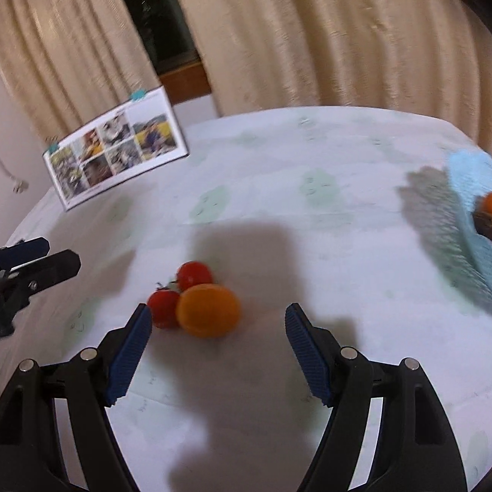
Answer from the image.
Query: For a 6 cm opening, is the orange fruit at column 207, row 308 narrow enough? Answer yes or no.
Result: Yes
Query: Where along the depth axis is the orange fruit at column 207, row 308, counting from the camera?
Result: 13.2 cm
